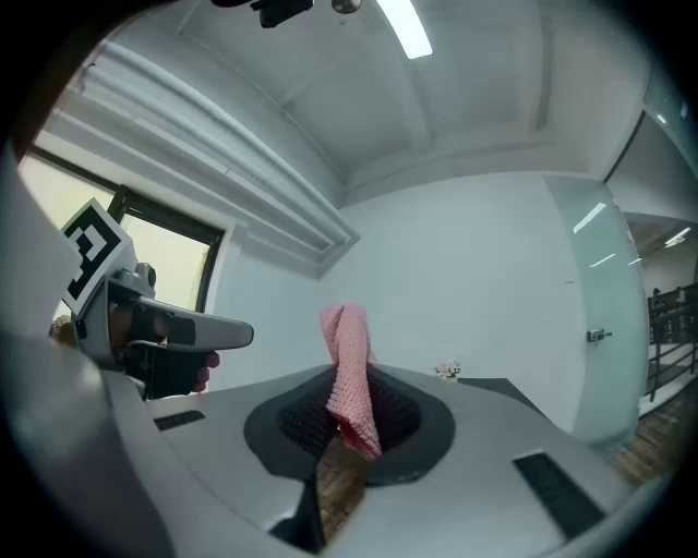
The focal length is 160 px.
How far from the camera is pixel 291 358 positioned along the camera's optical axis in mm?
1489

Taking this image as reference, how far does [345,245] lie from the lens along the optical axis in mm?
1924

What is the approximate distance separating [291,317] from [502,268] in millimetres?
1927

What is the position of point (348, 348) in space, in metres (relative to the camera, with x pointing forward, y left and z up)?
(0.105, 0.002, -0.045)

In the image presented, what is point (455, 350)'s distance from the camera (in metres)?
1.09

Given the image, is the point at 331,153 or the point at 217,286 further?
the point at 331,153

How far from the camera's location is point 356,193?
219.8cm

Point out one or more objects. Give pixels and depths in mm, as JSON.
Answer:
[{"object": "cloth", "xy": [350, 375], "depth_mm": 89}]

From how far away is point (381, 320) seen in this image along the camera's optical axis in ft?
4.81

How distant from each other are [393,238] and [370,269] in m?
0.40

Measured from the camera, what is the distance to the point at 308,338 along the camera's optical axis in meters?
1.71

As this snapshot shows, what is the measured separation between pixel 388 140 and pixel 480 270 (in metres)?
2.15

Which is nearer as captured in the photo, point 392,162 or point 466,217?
point 466,217

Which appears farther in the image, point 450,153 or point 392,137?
point 392,137

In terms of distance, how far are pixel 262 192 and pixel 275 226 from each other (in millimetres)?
367

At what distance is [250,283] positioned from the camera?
1.25 m

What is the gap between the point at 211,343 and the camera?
0.361 ft

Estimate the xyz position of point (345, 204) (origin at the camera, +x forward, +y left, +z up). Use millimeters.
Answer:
(2223, 98, 1074)
